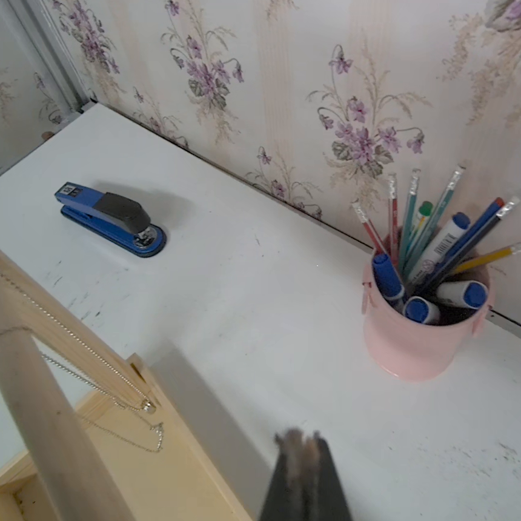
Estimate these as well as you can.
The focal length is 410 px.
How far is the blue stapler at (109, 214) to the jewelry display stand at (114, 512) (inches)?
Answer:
The blue stapler at (109, 214) and the jewelry display stand at (114, 512) sit about 14.8 in from each other.
